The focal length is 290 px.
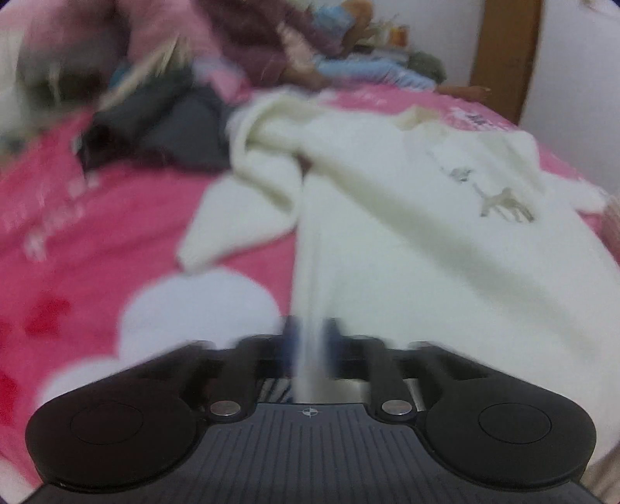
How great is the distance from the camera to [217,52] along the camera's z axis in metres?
0.610

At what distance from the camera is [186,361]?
0.081 m

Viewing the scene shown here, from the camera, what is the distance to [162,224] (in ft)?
0.762

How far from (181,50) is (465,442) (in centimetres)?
76.9

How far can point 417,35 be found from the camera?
1817 mm

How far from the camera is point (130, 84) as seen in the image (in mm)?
468

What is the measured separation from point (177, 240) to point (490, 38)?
9.345 feet

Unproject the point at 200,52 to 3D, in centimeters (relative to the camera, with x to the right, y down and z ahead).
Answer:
(-27.4, -50.9, 55.4)

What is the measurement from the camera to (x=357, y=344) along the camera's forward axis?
0.334 ft

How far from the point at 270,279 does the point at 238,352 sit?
11.4cm

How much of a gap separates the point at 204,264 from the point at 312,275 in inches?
3.11

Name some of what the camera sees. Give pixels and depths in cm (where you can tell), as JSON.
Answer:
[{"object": "cream sweater", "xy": [407, 232]}, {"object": "pink bedspread", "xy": [116, 240], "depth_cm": 20.9}]

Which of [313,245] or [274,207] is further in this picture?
[274,207]

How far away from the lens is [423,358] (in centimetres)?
8.6

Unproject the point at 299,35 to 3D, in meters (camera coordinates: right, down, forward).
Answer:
(-0.043, -0.817, 0.844)

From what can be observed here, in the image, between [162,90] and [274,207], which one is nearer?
[274,207]

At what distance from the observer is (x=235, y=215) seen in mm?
236

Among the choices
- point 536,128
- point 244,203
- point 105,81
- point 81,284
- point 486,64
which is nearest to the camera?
point 81,284
